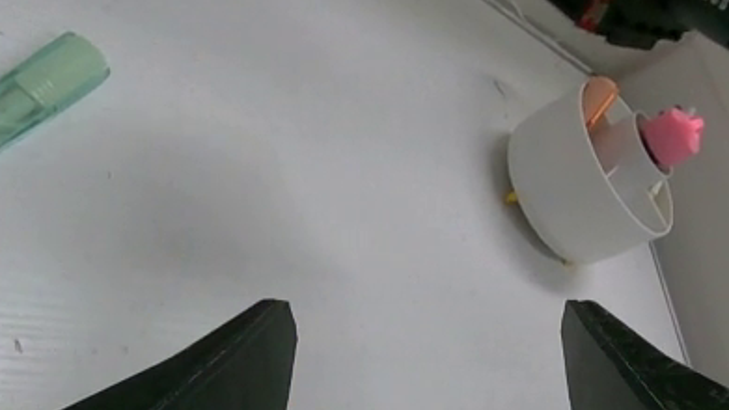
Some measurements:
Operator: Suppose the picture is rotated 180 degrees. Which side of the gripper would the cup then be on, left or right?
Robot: left
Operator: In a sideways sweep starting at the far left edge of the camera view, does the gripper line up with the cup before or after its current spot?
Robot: after
